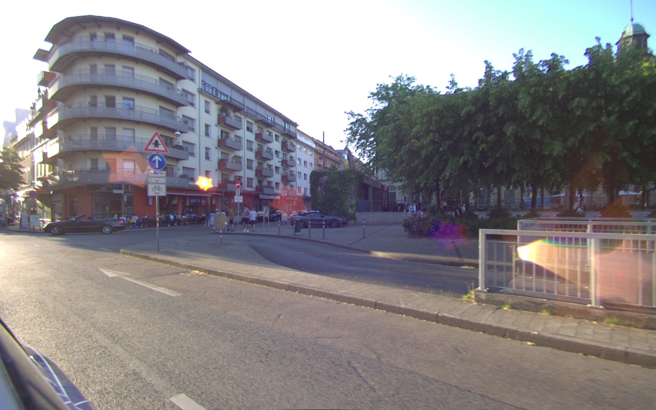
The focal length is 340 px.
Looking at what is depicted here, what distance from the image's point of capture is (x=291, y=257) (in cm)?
1114

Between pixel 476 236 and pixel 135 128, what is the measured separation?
30891mm

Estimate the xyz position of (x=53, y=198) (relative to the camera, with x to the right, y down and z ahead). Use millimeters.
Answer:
(-29949, -603, 37927)

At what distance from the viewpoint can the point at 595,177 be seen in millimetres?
13375

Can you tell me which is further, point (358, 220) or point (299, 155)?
point (299, 155)

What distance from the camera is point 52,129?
3378 centimetres

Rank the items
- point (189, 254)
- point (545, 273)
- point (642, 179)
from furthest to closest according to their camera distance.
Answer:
point (642, 179) > point (189, 254) > point (545, 273)

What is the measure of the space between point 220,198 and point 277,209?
1782 cm

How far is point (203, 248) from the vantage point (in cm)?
1310

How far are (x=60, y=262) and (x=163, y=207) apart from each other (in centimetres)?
3385

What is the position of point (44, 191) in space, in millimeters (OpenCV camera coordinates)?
(-31347, -1301, 38380)

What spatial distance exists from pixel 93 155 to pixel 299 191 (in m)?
46.1

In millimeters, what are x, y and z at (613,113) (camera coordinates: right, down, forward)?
(12443, -3745, 14581)

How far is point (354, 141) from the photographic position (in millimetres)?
32220

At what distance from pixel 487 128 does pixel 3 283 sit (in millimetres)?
16221

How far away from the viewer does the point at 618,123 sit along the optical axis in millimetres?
12400

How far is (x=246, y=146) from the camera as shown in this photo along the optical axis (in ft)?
170

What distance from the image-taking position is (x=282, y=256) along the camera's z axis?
11.3 metres

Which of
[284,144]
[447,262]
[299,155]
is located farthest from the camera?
[299,155]

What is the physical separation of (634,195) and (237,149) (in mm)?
63010

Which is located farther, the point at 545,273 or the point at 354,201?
the point at 354,201

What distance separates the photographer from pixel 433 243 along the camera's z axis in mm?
13559

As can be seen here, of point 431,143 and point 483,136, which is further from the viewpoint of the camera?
point 431,143
